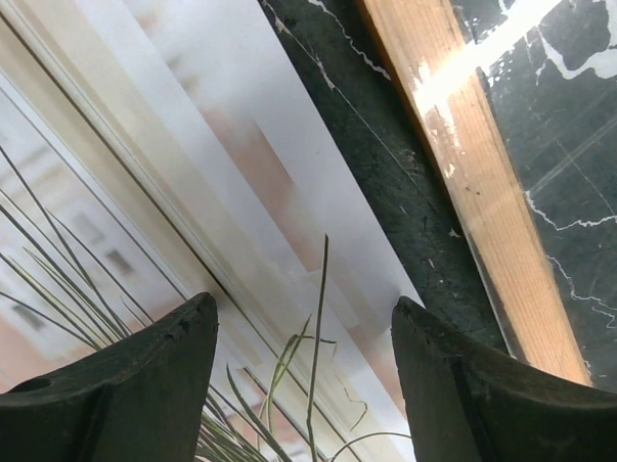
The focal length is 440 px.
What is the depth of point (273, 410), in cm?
17.6
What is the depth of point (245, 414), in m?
0.18
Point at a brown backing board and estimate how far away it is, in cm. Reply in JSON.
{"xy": [412, 26], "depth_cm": 11.0}
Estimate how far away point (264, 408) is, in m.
0.17
